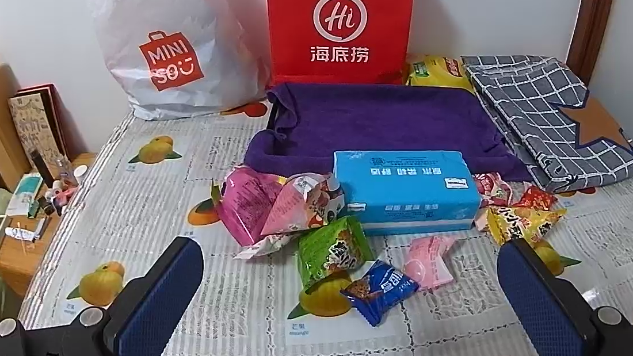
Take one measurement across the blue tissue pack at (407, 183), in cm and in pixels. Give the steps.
Actual size ≈ 9.3 cm
Opposite edges: (407, 150), (407, 233)
Size in pixels = 233 - 150 = 83 px
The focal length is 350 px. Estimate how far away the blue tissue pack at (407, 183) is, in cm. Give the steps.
Depth = focal length × actual size / size in pixels = 350 × 9.3 / 83 = 39.2 cm
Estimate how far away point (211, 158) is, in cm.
47.5
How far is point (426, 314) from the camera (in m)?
0.296
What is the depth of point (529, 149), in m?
0.465
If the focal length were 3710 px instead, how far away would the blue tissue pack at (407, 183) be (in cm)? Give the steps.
Depth = focal length × actual size / size in pixels = 3710 × 9.3 / 83 = 415.7 cm
